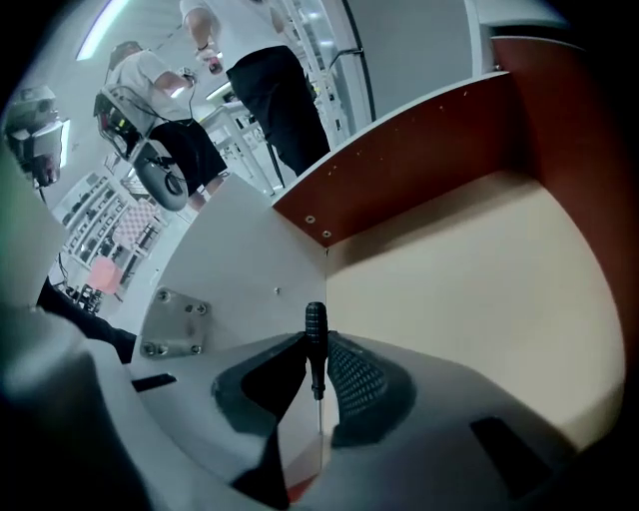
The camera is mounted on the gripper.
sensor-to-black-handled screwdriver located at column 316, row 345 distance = 10.3 cm
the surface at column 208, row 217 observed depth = 11.4 cm
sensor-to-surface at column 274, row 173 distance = 146.0 cm
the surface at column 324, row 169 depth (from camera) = 13.2 cm
